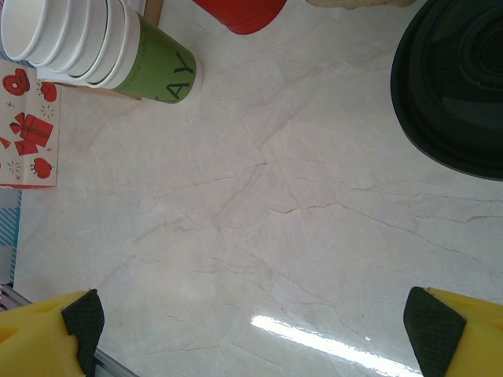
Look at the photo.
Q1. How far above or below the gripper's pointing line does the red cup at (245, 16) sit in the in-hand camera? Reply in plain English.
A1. 9.2cm up.

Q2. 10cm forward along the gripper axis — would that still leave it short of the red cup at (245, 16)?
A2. Yes.

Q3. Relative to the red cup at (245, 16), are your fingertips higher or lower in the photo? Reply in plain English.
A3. In the photo, the fingertips appear lower than the red cup at (245, 16).

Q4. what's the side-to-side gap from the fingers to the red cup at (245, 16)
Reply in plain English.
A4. Estimate: 0.5cm left.

